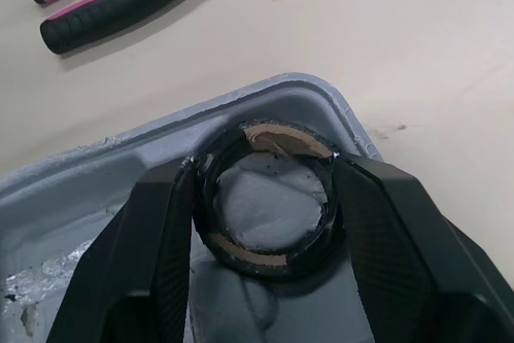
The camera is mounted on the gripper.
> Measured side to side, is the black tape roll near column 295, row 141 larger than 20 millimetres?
Yes.
